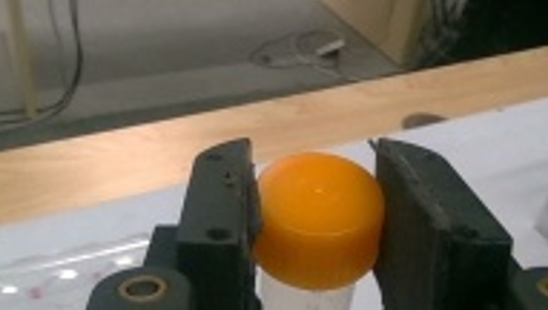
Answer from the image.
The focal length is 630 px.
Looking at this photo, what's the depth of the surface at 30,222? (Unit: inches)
roughly 14.2 in
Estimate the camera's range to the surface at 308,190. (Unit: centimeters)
roughly 10.4 cm
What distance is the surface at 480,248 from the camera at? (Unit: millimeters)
roughly 79 mm
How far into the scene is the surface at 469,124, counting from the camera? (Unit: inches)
roughly 19.6 in
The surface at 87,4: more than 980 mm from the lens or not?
yes
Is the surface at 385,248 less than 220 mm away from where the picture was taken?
yes
